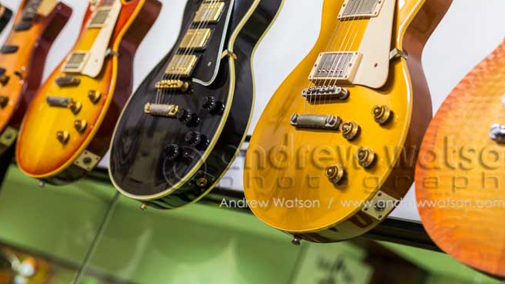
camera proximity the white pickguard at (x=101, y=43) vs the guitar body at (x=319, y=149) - The guitar body.
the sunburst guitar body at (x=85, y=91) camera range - 1.78 m.
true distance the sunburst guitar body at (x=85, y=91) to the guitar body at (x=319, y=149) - 0.61 m.
